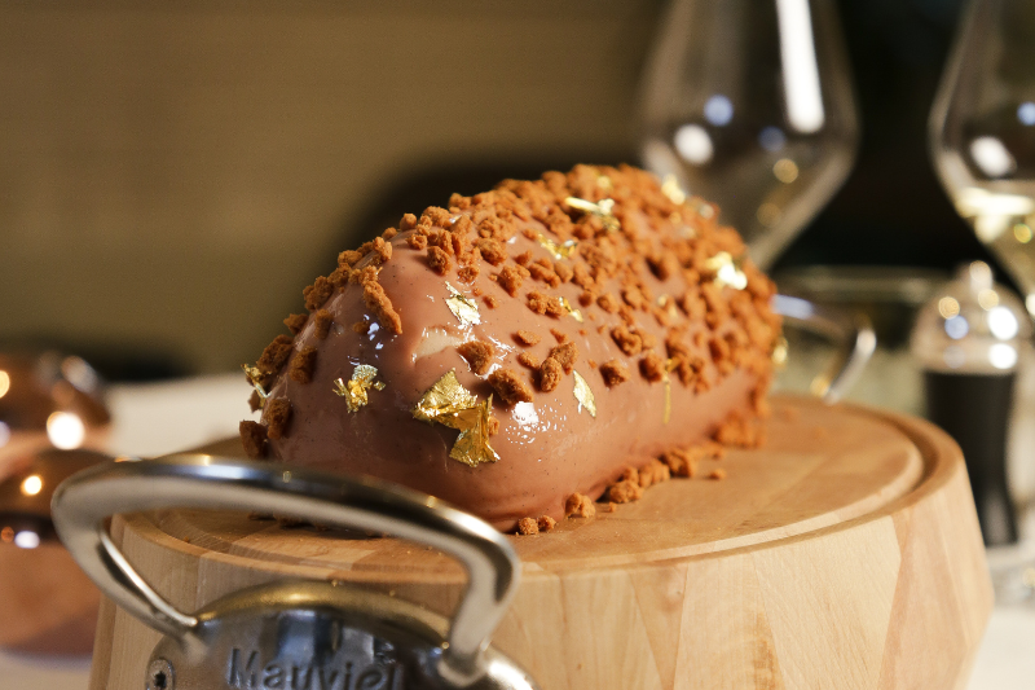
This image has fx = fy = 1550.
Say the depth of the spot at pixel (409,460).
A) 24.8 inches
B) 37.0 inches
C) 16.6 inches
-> C) 16.6 inches
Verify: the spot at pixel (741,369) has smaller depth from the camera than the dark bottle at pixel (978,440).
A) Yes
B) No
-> A) Yes
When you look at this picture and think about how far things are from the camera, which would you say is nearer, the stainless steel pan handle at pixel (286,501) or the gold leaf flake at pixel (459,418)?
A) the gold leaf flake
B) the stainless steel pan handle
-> B) the stainless steel pan handle
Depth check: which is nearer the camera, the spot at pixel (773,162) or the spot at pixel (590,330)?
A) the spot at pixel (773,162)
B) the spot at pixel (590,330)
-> B) the spot at pixel (590,330)
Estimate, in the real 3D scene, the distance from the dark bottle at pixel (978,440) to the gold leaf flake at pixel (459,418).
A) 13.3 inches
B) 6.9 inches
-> A) 13.3 inches
